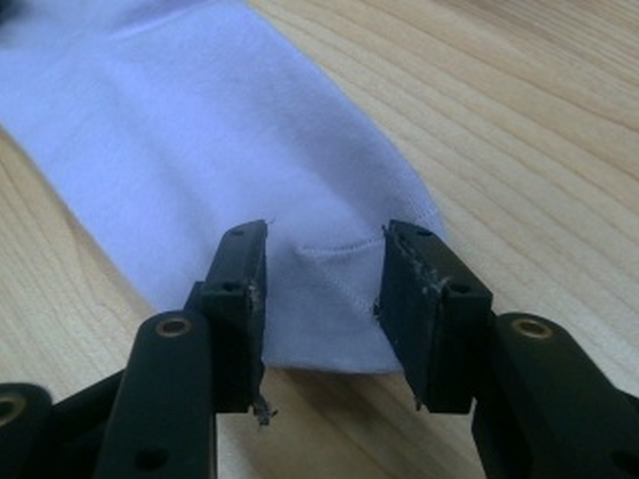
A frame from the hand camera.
What is the Euclidean distance between the spot at pixel (252, 84) and the spot at pixel (562, 206)? Give it in cm. Just the number. -> 8.9
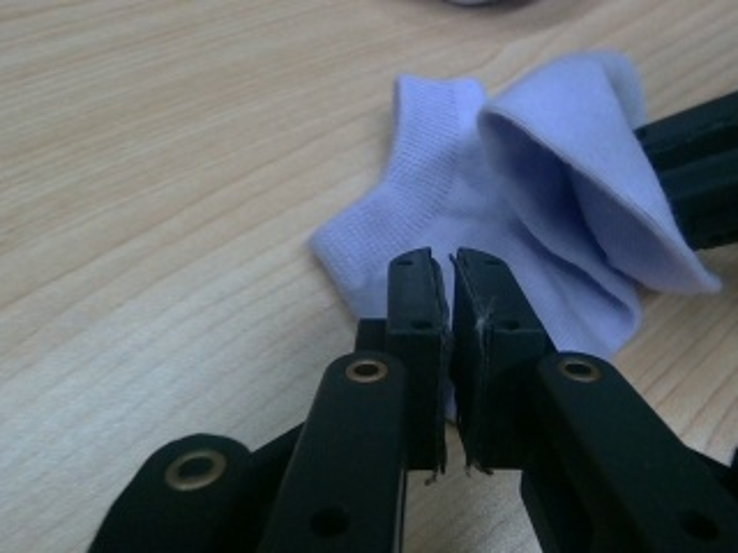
What is the Euclidean distance between the spot at pixel (72, 215) and the spot at pixel (699, 146)? Give it in cm. Just the number. -> 15.3
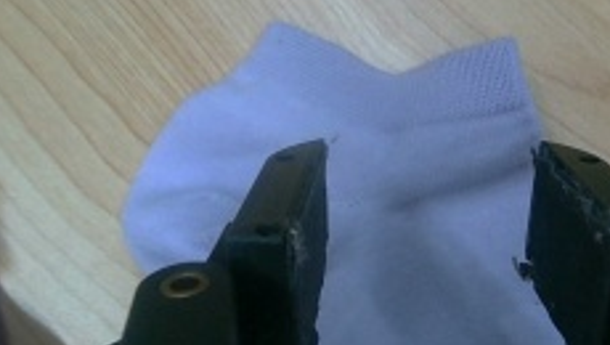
What is the Euclidean distance between the spot at pixel (165, 325) and the spot at pixel (123, 134)? Give it in cm. Just the number. -> 9.7
